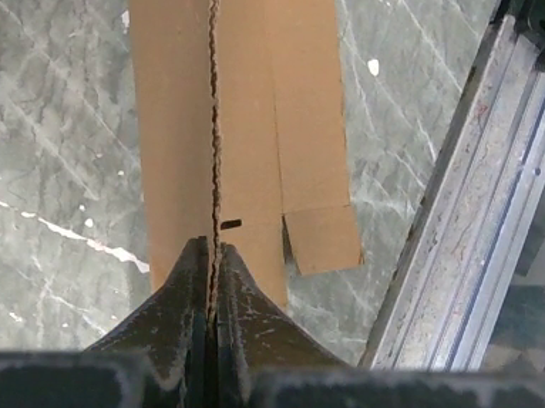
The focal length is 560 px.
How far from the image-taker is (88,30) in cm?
27.9

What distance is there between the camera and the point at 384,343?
37.6 centimetres

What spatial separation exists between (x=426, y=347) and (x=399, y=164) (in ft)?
0.414

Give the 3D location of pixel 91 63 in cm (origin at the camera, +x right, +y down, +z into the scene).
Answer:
(-9.4, -7.3, 28.0)

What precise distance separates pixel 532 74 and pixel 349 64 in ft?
0.535

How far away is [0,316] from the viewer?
0.874ft

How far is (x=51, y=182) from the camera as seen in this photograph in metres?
0.274

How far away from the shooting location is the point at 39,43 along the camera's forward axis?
268 millimetres

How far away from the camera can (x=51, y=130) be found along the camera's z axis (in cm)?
27.3

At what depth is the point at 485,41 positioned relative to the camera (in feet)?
1.362

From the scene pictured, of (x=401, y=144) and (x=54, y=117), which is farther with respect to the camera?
(x=401, y=144)

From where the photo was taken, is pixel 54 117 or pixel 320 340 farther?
pixel 320 340

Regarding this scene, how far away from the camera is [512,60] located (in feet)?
1.371

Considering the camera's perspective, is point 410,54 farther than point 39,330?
Yes

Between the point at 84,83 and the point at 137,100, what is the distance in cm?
2.9

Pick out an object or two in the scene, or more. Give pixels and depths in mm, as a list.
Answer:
- metal rail (475,194): 406 mm
- cardboard (242,51): 319 mm

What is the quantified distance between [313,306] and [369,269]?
4.6cm

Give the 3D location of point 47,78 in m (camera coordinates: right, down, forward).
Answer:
(-0.114, -0.063, 0.270)
